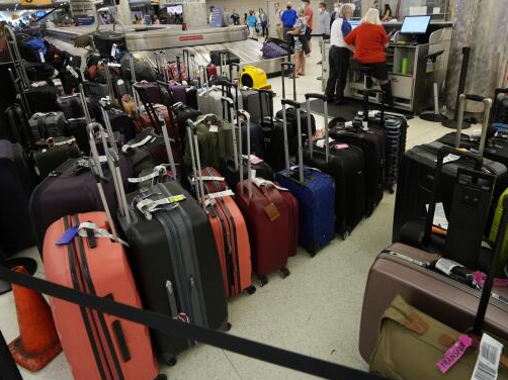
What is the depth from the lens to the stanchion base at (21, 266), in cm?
238.1
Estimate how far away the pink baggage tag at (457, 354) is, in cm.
103.7
